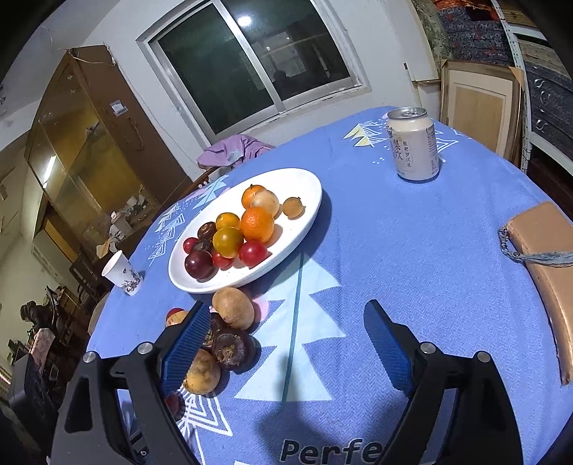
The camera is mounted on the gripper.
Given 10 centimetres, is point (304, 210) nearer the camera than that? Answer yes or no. no
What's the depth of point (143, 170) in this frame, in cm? 104.7 centimetres
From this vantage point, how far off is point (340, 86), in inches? 44.3 inches
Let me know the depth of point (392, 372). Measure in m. 0.073 metres
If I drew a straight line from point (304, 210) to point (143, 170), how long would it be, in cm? 121.9 centimetres
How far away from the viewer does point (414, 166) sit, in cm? 23.1 centimetres
